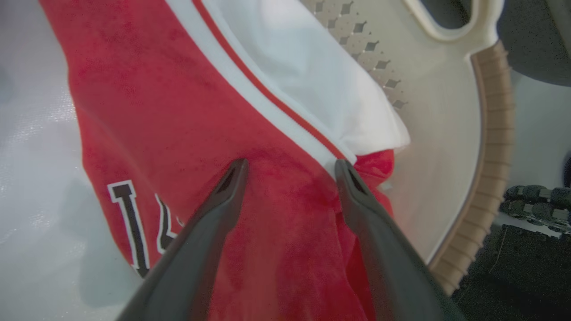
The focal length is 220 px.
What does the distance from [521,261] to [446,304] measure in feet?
1.178

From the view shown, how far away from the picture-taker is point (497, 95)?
3.66 inches

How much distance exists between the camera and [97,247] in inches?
5.25

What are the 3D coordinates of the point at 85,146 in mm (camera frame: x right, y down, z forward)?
(-115, -3, 118)

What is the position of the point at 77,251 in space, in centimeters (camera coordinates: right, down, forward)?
(-13.4, 6.3, 13.0)

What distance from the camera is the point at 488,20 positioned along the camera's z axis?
0.270 ft

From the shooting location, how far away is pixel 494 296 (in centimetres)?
25.5

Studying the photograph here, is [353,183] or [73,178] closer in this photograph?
[353,183]

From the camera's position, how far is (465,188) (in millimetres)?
102

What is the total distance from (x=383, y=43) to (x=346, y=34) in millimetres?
26

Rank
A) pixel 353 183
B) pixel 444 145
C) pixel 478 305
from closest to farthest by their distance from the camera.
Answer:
pixel 353 183, pixel 444 145, pixel 478 305

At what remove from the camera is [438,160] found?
116 mm

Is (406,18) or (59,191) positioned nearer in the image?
(406,18)

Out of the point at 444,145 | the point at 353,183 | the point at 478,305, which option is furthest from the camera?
the point at 478,305

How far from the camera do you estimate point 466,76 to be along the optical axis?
0.323ft

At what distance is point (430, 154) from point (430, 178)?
1.4 cm

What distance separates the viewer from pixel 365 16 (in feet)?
0.382

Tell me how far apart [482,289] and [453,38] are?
343mm

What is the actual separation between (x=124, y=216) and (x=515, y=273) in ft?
1.404

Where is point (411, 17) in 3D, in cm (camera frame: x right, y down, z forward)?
(5.9, -6.4, 10.0)

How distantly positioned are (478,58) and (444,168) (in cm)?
5.4

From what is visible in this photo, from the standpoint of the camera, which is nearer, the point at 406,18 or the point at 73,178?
the point at 406,18

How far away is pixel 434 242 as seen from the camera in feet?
0.333
